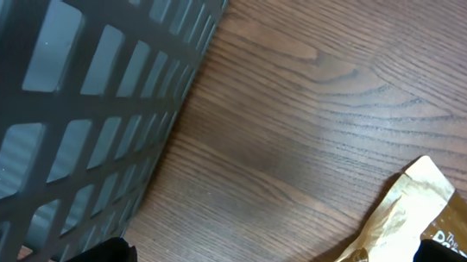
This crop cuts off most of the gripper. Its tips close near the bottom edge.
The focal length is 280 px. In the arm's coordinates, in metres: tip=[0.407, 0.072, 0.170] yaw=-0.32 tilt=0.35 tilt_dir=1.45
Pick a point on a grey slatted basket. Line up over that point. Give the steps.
Grey slatted basket: pixel (74, 102)
Spot straight below the gripper: (277, 169)
Gap right in the image ≈ -0.065 m
Gap up in the image ≈ 0.051 m
Image right, in the arm's axes = (cos(yaw), sin(yaw)) = (cos(-0.32), sin(-0.32)) = (0.949, -0.315)
Image up, in the arm's axes = (-sin(yaw), cos(yaw)) = (0.315, 0.949)
Move = gap right × image right + gap up × image up = -0.065 × (0.949, -0.315) + 0.051 × (0.315, 0.949) = (-0.046, 0.069) m
Goal = tip + move = (0.407, 0.072) + (-0.046, 0.069) = (0.361, 0.141) m
Distance to move = √((-0.046)² + 0.069²) = 0.083 m
Already lined up (within 0.02 m)? 0.083 ≥ 0.02, so no
